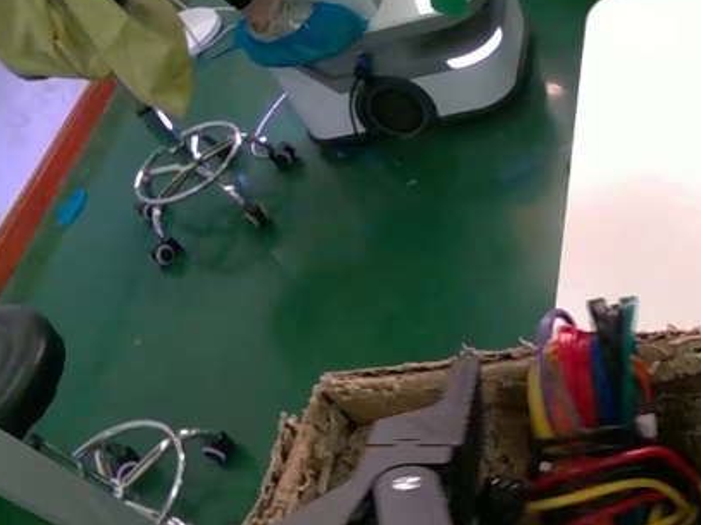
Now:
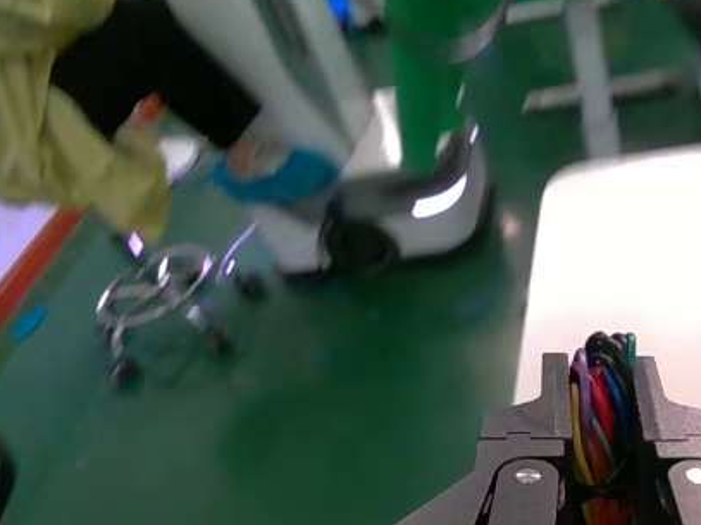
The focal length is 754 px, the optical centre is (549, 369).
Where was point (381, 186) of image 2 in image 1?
[411, 41]
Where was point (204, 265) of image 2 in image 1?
[236, 138]
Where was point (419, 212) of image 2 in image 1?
[454, 65]
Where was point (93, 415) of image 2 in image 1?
[142, 297]
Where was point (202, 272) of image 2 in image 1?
[234, 146]
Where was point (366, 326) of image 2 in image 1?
[405, 195]
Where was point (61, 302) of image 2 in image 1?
[99, 184]
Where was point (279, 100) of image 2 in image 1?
out of view
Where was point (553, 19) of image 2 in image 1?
out of view
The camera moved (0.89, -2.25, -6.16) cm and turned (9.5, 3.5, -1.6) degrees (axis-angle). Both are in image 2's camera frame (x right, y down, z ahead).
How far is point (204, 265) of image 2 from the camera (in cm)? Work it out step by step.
Match in image 1: (236, 138)
Lens distortion: small
Without the rotation = (236, 138) rotated by (-9.5, -3.5, 1.6) degrees = (198, 256)
Parallax in y = 256 − 265 = -9 px, too small to triangulate
Depth by eye ≈ 230.1 cm
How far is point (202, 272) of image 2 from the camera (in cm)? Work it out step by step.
Match in image 1: (234, 146)
Lens distortion: small
Without the rotation = (234, 146) rotated by (-9.5, -3.5, 1.6) degrees = (195, 263)
Parallax in y = 263 − 272 = -9 px, too small to triangulate
Depth by eye ≈ 227.8 cm
